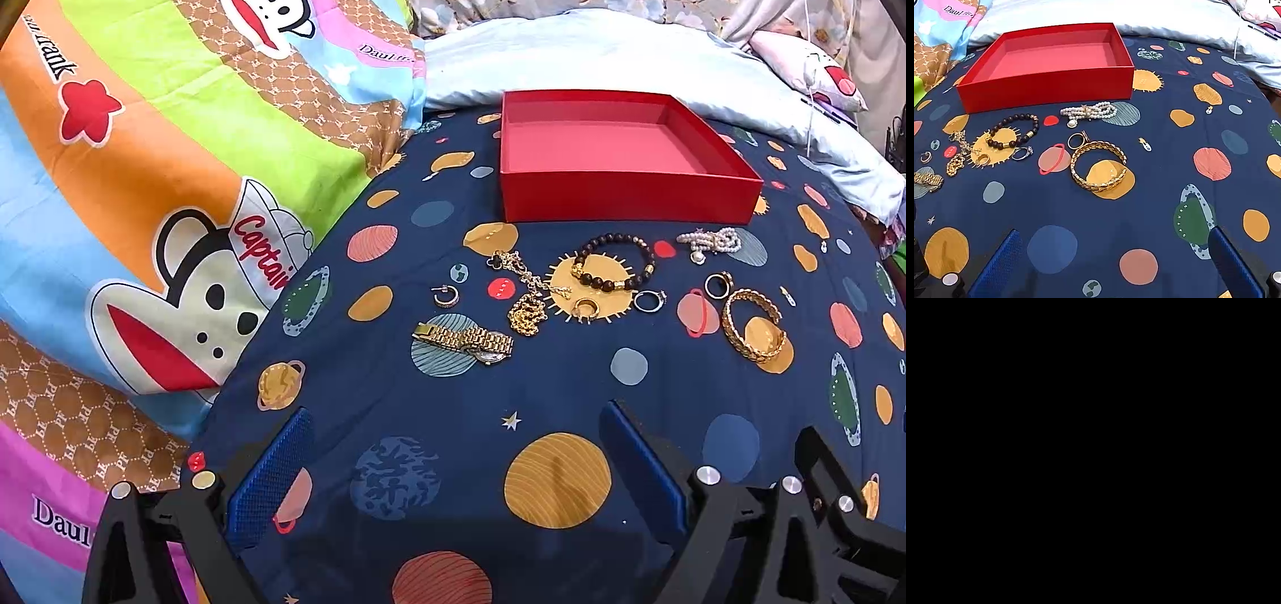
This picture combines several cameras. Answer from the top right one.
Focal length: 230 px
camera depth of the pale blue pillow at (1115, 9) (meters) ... 0.599
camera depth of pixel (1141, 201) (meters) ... 0.205
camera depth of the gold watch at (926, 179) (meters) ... 0.217
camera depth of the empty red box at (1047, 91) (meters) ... 0.293
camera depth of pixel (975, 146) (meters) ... 0.260
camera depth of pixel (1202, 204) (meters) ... 0.198
